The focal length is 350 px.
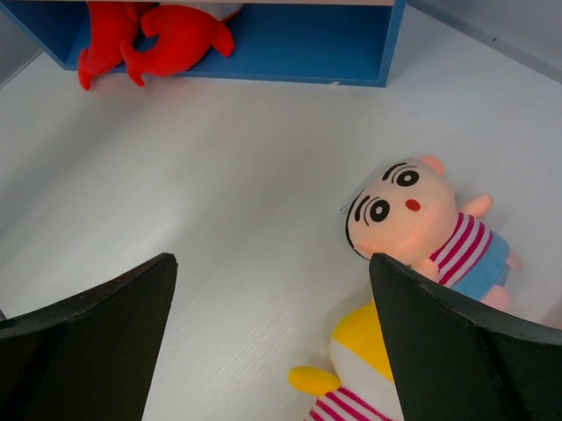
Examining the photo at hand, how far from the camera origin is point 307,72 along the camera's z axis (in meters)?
0.479

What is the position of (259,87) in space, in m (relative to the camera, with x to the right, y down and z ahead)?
(-0.031, -0.182, 0.495)

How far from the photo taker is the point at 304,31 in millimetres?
500

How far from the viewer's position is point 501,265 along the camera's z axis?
1.069 ft

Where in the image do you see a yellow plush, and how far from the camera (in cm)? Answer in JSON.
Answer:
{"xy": [360, 352], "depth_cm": 30.8}

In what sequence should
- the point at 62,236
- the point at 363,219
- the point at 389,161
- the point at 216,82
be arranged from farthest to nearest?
the point at 216,82 → the point at 62,236 → the point at 389,161 → the point at 363,219

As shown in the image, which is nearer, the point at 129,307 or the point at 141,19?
the point at 129,307

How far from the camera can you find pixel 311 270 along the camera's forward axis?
0.407 metres

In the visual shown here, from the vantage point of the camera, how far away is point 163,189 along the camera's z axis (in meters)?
0.465

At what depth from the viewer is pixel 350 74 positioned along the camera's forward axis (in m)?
0.468

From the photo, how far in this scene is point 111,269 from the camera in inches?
17.32

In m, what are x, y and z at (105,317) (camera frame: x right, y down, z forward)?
(-0.045, 0.027, 0.088)

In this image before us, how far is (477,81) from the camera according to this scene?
454mm

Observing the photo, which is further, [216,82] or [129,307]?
[216,82]

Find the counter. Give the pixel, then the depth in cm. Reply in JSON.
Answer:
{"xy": [219, 175], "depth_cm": 46.0}

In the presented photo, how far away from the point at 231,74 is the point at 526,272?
45.2 cm

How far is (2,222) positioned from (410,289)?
0.577m

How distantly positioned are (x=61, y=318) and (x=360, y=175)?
39.4 centimetres

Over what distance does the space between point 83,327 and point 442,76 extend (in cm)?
51.3
